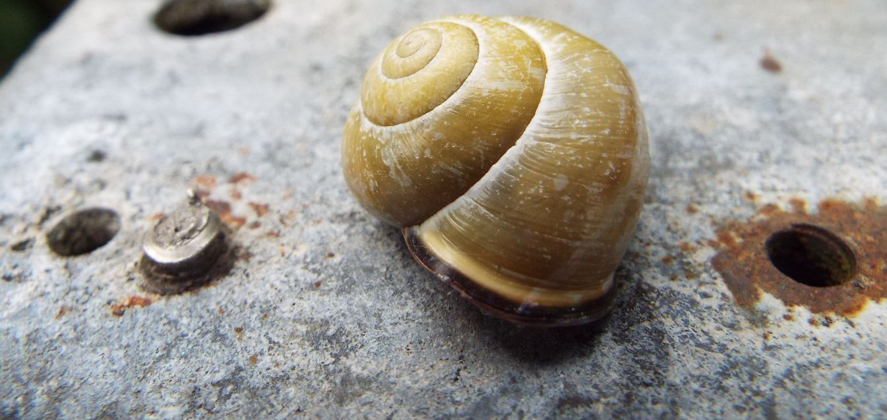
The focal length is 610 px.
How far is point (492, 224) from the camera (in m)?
0.034
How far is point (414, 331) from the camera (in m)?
0.039
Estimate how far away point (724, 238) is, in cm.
4.2
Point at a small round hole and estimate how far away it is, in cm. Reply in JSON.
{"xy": [812, 255], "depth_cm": 4.3}
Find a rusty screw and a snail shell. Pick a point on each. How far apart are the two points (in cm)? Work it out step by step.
Rusty screw: at (183, 247), depth ≈ 4.2 cm
Snail shell: at (504, 162), depth ≈ 3.4 cm
Gap across the image ≈ 2.2 cm
Depth gap = 4.2 − 3.4 = 0.8 cm
Total distance = √(gap across the image² + depth gap²) = √(2.2² + 0.8²) = 2.3 cm
